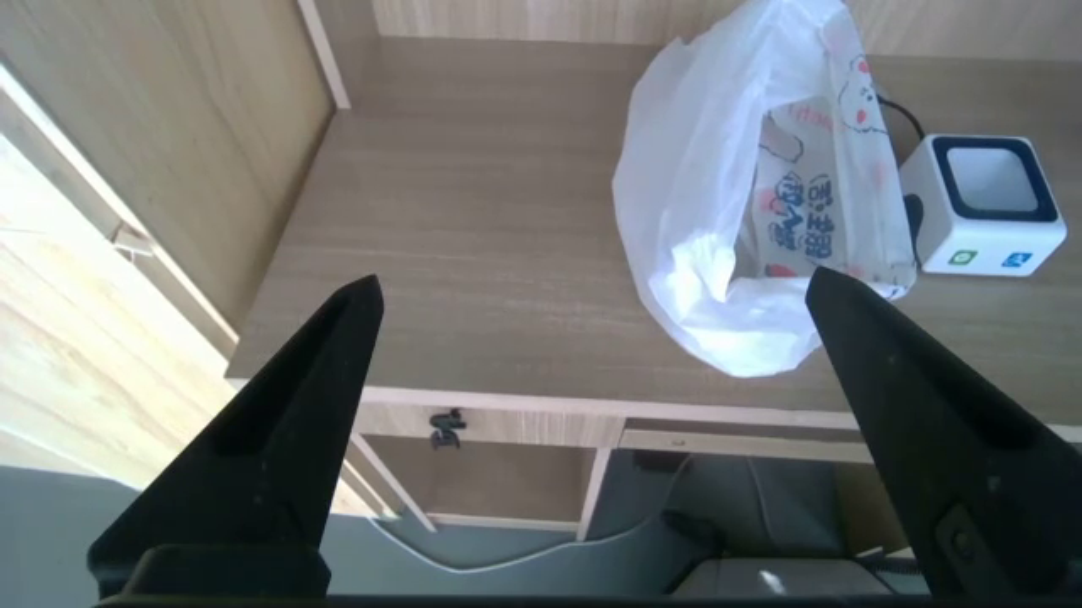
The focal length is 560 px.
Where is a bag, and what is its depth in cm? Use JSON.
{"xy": [734, 217], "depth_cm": 34.8}
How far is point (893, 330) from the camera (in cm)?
10.0
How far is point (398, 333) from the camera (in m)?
0.450
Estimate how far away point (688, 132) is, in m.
0.406
